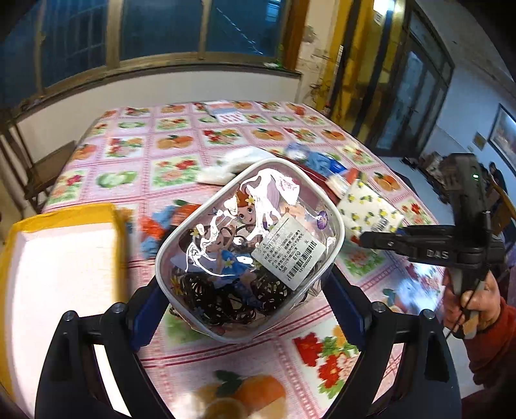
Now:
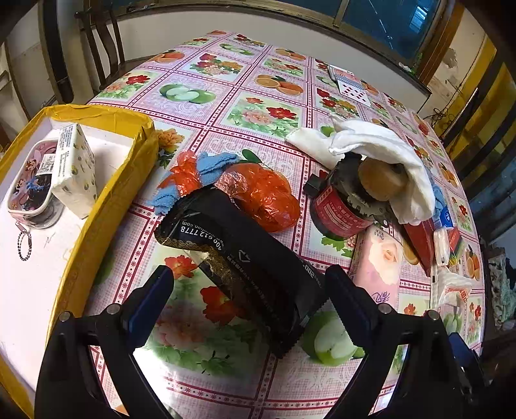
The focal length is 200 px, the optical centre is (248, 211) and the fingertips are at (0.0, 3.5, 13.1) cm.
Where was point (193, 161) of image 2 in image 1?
[151, 219]
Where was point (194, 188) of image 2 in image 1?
[161, 232]
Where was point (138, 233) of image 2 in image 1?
[140, 277]
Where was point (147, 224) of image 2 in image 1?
[142, 269]
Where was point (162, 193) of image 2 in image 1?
[145, 243]
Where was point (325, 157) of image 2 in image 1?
[223, 181]
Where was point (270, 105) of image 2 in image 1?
[176, 162]
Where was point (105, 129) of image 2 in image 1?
[80, 224]
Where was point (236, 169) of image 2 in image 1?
[178, 212]
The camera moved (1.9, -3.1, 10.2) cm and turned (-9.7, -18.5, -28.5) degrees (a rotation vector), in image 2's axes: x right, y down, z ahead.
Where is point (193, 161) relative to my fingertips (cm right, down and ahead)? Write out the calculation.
In image 1: (151, 219)
Lens distortion: too large to triangulate
Depth ≈ 15.9 cm
Right of the camera ≈ -4.6 cm
Down from the camera ≈ -4.2 cm
Offset = (right, down, depth) - fingertips = (-4.6, -4.2, 15.9) - (0.0, 3.5, 13.1) = (-4.6, -7.7, 2.8) cm
Would closing now pinch that exact spot? no
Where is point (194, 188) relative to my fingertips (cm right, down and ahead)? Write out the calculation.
In image 1: (161, 232)
Lens distortion: too large to triangulate
Depth ≈ 14.2 cm
Right of the camera = (x - centre x) × depth / focal length = (194 - 248) × 14.2 / 200 = -3.8 cm
Down from the camera = (y - centre y) × depth / focal length = (188 - 211) × 14.2 / 200 = -1.6 cm
Offset = (right, down, depth) - fingertips = (-3.8, -1.6, 14.2) - (0.0, 3.5, 13.1) = (-3.8, -5.1, 1.1) cm
Would closing now pinch that exact spot? no
